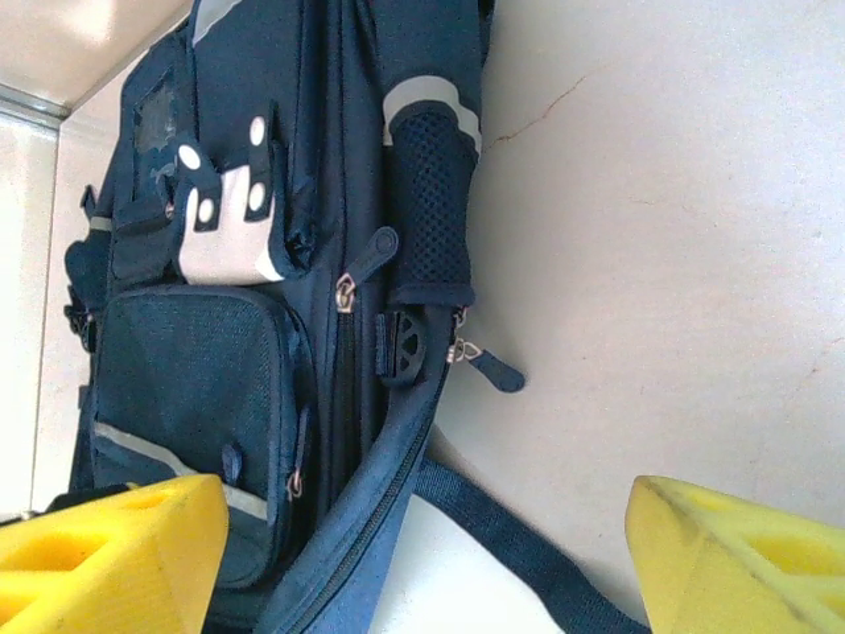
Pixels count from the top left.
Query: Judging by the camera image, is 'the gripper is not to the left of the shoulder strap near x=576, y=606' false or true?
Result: false
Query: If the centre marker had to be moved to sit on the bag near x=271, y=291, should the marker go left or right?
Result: left
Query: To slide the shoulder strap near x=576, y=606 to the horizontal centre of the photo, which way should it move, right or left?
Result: left
